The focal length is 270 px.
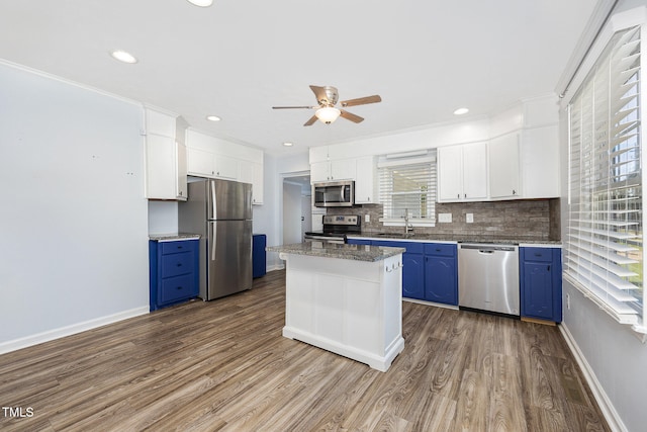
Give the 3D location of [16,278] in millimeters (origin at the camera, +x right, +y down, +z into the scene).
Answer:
(-2747, 561, 2414)

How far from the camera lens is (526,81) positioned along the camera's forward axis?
8.65 ft

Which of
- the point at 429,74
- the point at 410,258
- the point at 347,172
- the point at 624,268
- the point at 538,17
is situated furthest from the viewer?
the point at 347,172

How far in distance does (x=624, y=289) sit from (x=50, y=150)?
4.54m

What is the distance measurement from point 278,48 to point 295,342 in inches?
101

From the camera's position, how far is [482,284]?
3.21 meters

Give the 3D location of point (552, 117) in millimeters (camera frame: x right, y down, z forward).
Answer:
(2498, -1070, 2941)

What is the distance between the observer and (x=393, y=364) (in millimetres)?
2178

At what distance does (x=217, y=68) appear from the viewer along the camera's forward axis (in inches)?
95.7

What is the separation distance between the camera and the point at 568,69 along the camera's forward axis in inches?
93.3

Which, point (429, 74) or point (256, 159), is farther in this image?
point (256, 159)

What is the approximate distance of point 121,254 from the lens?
3090 millimetres

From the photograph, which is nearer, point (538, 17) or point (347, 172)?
point (538, 17)

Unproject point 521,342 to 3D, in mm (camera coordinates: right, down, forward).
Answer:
(1843, 1178, 2514)

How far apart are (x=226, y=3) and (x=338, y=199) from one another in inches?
129

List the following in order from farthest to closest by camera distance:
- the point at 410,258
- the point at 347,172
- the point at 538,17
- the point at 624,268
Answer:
the point at 347,172 > the point at 410,258 > the point at 538,17 > the point at 624,268

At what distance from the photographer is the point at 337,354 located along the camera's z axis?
2.33 meters

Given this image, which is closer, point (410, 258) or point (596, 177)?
point (596, 177)

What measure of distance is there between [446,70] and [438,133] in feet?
4.94

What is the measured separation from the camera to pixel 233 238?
4.07 meters

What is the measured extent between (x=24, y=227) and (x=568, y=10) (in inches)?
180

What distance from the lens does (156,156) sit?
11.1 ft

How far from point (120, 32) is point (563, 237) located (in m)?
4.27
